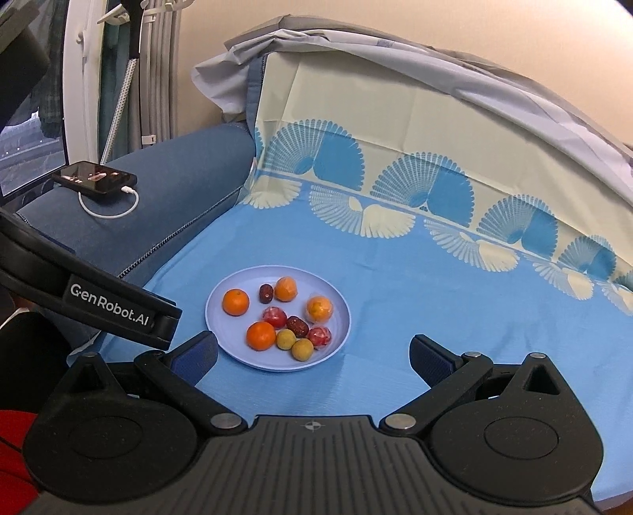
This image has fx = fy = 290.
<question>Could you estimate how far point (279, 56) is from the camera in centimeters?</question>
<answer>66.3</answer>
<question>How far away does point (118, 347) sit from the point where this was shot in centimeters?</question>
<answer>31.9</answer>
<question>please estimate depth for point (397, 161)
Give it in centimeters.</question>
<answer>70.6</answer>
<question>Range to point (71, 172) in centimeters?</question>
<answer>34.6</answer>
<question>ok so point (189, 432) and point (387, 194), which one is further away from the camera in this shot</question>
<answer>point (387, 194)</answer>
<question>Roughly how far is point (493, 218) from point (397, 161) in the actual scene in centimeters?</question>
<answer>30.7</answer>
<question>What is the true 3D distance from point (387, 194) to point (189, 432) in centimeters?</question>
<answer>75.8</answer>
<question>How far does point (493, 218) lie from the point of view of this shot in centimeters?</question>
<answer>69.4</answer>
